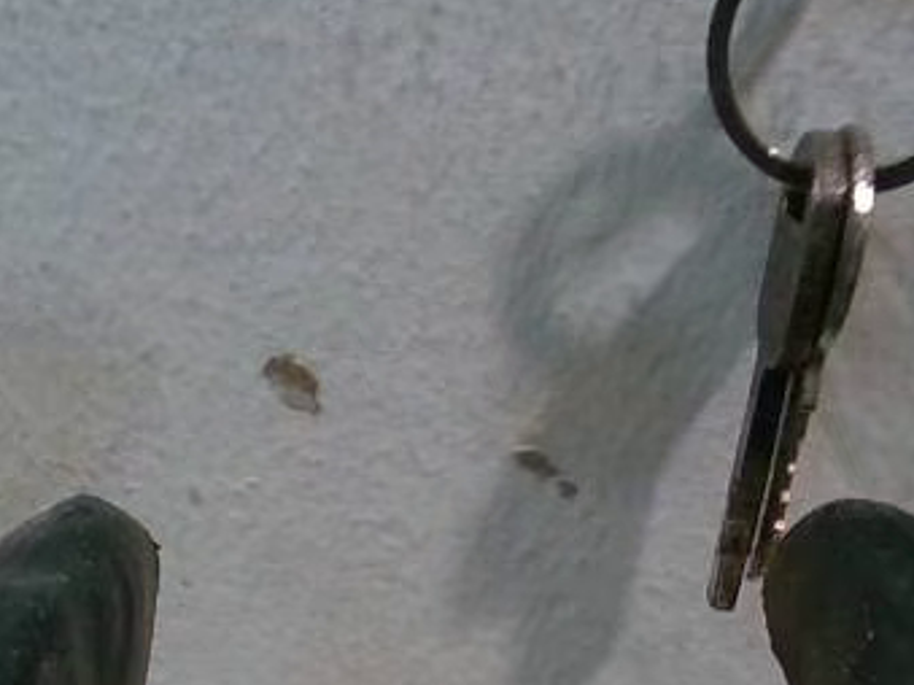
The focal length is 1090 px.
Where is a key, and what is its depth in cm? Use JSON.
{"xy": [818, 230], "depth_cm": 9.7}
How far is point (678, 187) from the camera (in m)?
0.106
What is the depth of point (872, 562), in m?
0.092
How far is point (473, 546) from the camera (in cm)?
13.8
